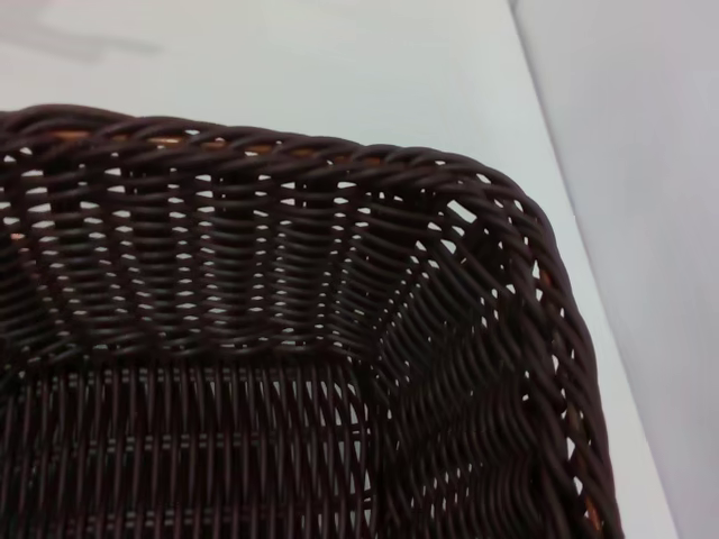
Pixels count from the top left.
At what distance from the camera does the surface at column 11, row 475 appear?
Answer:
Approximately 25.6 centimeters
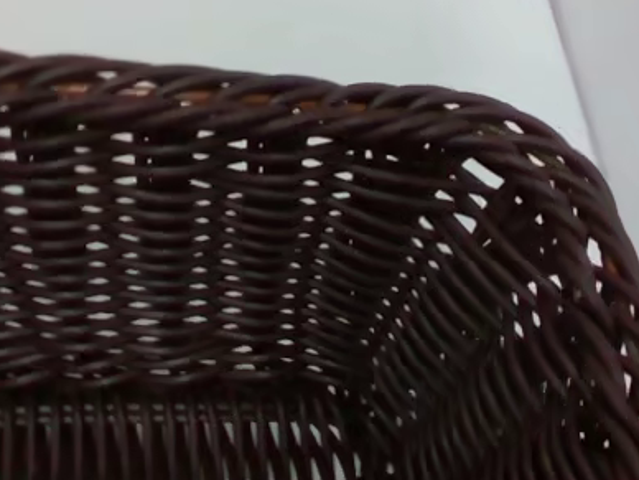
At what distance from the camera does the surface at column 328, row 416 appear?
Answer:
Approximately 32.7 centimeters
